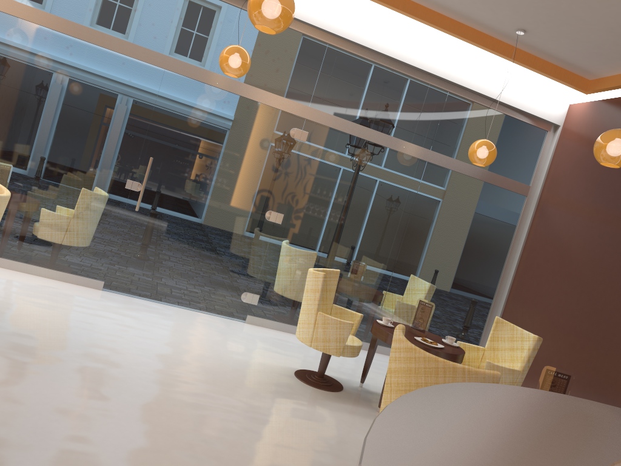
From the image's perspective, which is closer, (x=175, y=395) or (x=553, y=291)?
(x=175, y=395)

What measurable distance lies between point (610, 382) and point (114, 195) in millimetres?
5454

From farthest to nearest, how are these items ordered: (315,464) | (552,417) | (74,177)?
(74,177)
(315,464)
(552,417)

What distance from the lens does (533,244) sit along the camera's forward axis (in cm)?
697

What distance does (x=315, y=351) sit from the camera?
6051mm

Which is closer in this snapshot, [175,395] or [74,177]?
[175,395]

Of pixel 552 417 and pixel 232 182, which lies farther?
pixel 232 182

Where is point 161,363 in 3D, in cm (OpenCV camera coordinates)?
(-119, 104, 429)

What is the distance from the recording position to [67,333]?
14.1 ft

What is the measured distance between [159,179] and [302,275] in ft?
6.53

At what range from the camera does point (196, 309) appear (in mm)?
6191

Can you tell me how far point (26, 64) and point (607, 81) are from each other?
6.40 meters

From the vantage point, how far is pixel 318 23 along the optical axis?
606 cm

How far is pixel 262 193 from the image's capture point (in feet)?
20.4

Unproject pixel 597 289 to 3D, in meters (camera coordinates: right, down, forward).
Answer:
(3.10, 0.61, 5.82)

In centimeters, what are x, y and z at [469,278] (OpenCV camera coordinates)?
(209, 59, 708)

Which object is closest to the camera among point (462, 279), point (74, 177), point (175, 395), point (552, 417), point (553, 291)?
point (552, 417)

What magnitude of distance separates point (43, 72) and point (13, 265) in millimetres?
2018

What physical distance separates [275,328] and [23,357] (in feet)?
10.6

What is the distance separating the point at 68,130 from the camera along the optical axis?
5.61 m

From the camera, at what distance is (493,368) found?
478 centimetres

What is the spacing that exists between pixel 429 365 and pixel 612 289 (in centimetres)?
384

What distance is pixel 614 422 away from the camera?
77.2 inches
